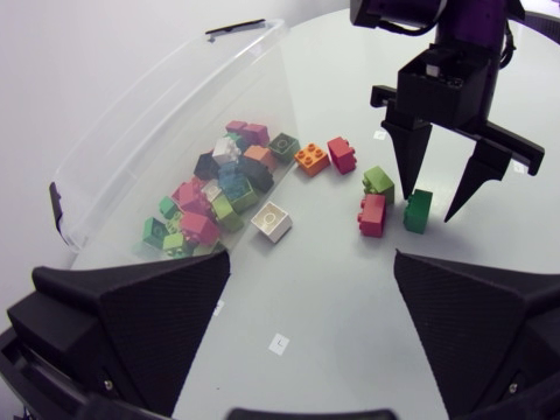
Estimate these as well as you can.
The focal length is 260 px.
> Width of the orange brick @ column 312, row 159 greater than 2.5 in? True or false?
false
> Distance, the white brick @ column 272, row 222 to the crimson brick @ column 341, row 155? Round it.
Approximately 4 in.
